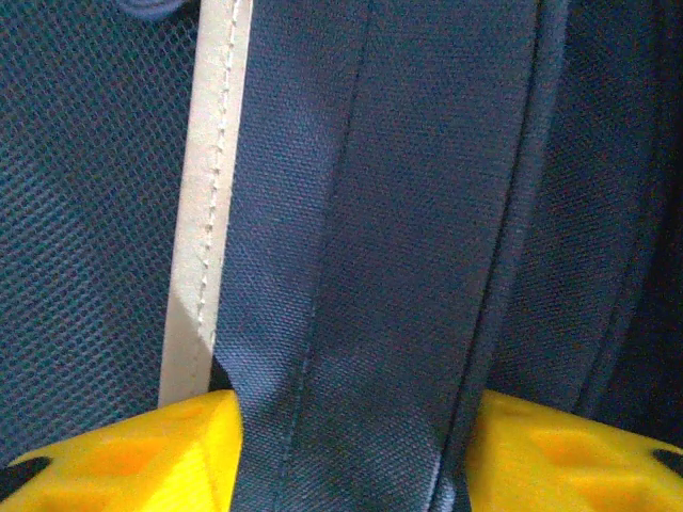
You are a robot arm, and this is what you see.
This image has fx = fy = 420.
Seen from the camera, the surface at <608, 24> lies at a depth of 8.2 centimetres.
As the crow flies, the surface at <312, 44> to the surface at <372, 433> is 7.6 centimetres.
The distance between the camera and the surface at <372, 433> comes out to 8.3 centimetres.
